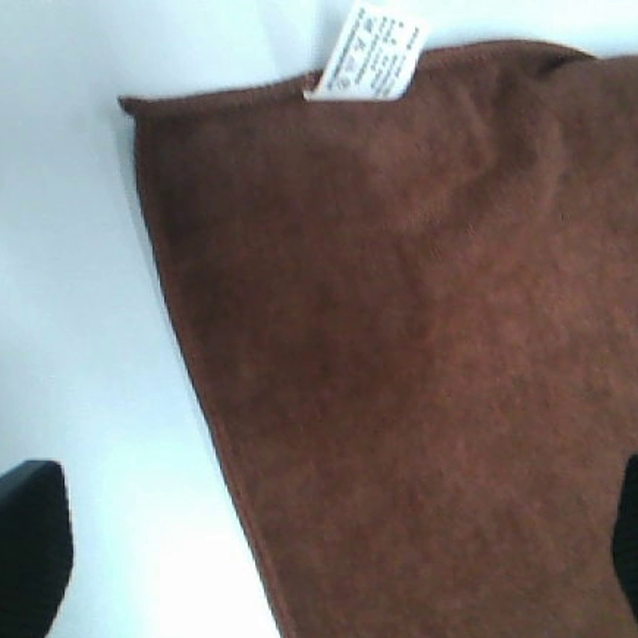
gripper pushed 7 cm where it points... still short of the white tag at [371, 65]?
Yep
